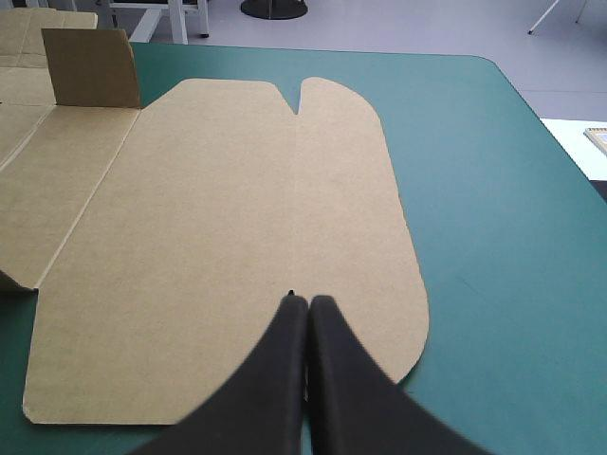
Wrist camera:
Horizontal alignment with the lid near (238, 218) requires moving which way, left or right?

Left

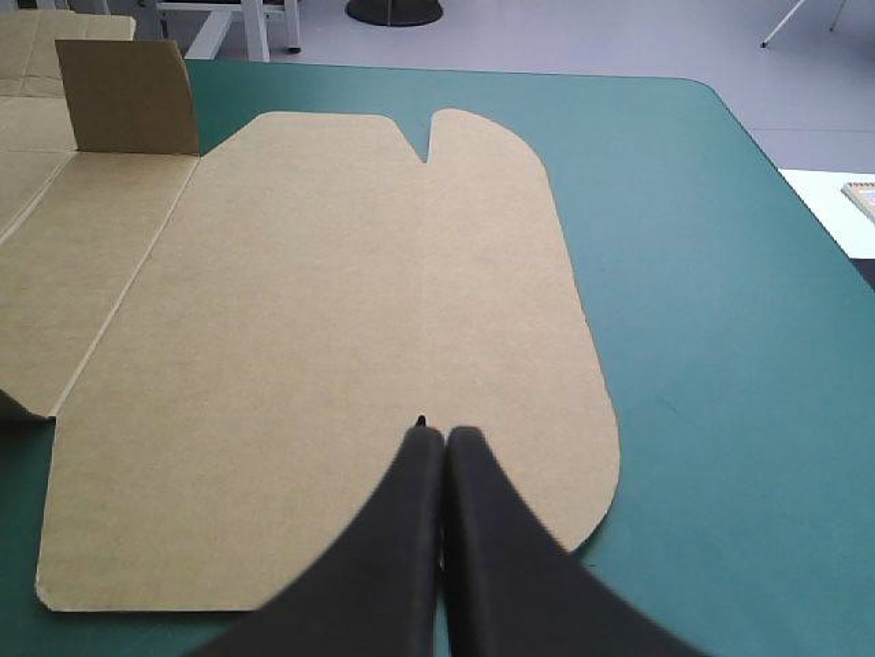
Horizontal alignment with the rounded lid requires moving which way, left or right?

Left

